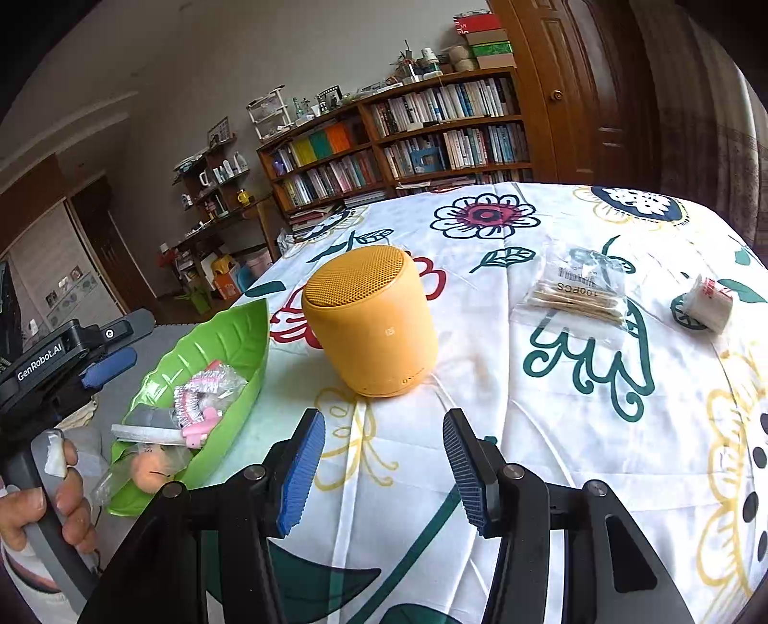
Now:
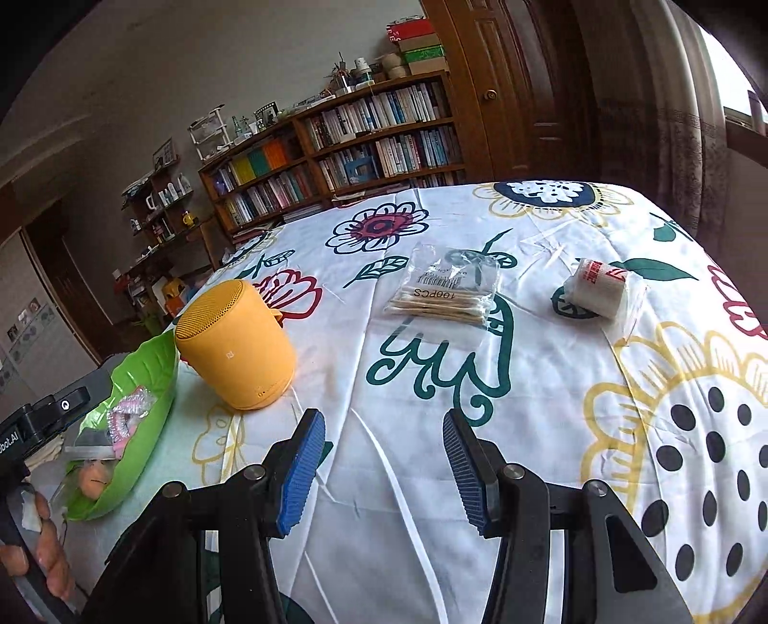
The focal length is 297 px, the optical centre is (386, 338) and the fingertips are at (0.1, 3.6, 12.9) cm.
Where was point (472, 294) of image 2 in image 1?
[610, 295]
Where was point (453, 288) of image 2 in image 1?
[593, 287]
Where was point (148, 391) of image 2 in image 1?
[230, 367]
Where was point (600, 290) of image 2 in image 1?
[714, 305]
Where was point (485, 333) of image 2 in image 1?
[625, 334]
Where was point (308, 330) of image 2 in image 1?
[439, 314]
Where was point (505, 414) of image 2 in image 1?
[653, 411]
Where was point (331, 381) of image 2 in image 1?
[482, 370]
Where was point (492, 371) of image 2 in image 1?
[637, 370]
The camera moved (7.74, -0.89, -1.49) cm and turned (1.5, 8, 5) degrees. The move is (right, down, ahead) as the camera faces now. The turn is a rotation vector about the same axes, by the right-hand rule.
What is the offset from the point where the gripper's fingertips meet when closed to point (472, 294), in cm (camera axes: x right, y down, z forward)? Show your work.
Match in image 1: (610, 295)
Lens distortion: too large to triangulate
Depth ≈ 21.6 cm
Right of the camera ≈ 6.5 cm
Down from the camera ≈ -3.3 cm
From the fingertips = (right, down, depth) − fingertips = (6.5, -3.3, 21.6) − (0.1, 3.6, 12.9) = (6.4, -6.9, 8.7) cm
Between the fingers? no
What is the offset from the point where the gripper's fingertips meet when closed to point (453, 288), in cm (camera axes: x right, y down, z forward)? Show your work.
Match in image 1: (593, 287)
Lens distortion: too large to triangulate
Depth ≈ 22.3 cm
Right of the camera ≈ 5.2 cm
Down from the camera ≈ -3.8 cm
From the fingertips = (right, down, depth) − fingertips = (5.2, -3.8, 22.3) − (0.1, 3.6, 12.9) = (5.1, -7.4, 9.4) cm
Between the fingers? no
